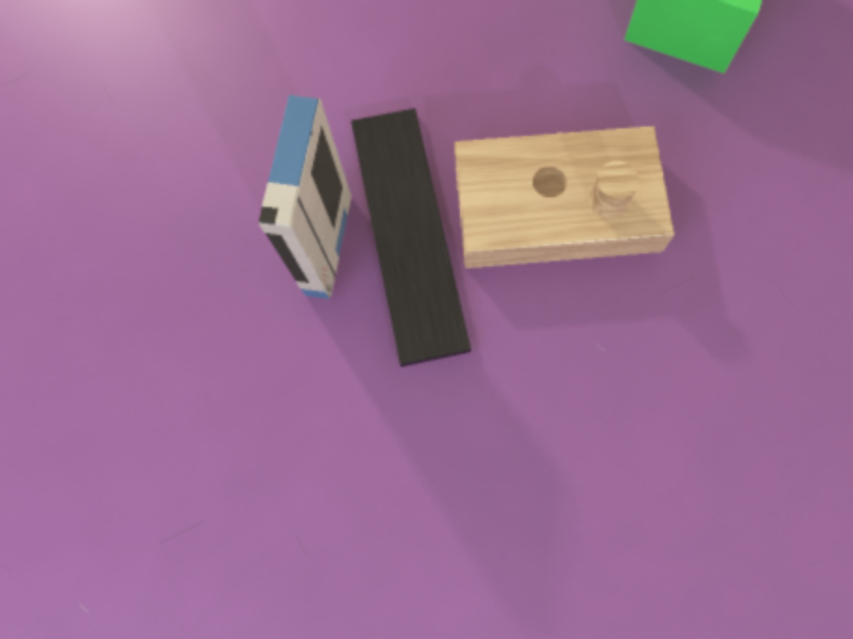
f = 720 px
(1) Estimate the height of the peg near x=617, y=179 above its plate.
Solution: 2 centimetres.
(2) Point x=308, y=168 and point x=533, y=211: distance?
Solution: 10 centimetres.
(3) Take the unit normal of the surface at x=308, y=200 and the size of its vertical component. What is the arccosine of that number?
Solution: 90 deg.
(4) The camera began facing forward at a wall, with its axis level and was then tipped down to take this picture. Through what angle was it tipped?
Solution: 73 deg.
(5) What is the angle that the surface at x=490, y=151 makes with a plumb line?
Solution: 90 deg.
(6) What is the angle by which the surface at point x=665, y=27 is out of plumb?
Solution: 0 deg.
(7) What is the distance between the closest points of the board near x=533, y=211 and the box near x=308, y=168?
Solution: 5 centimetres.
